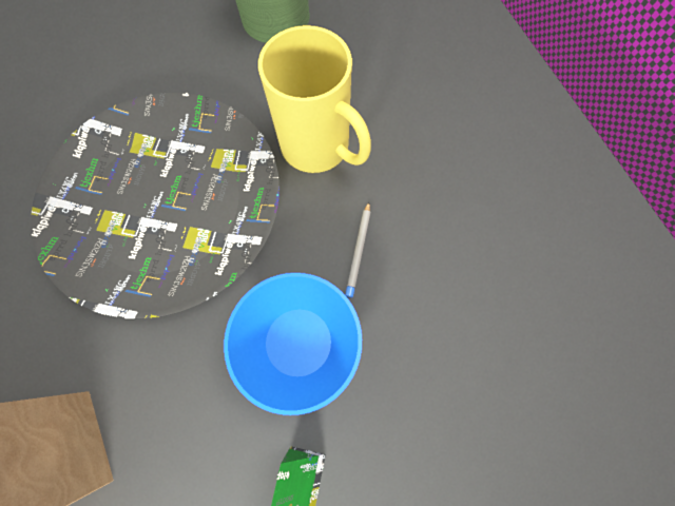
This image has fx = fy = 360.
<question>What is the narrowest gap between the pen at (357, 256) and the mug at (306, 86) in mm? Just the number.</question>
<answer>40</answer>
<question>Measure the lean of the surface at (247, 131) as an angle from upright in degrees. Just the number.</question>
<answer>68</answer>
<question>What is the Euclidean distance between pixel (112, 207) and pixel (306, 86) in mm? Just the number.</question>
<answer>233</answer>
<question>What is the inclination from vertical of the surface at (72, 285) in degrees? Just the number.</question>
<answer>68</answer>
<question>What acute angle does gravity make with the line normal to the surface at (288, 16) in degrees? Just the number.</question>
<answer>90</answer>
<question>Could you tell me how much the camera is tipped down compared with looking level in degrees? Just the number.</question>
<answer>73</answer>
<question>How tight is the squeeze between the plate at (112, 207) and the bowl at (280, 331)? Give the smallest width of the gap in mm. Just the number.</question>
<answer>35</answer>
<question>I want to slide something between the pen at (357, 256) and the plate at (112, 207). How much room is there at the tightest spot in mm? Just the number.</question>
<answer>83</answer>
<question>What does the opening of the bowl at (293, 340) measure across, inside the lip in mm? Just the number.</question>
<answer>105</answer>
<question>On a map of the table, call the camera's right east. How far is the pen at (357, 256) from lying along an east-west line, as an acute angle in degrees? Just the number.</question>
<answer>78</answer>
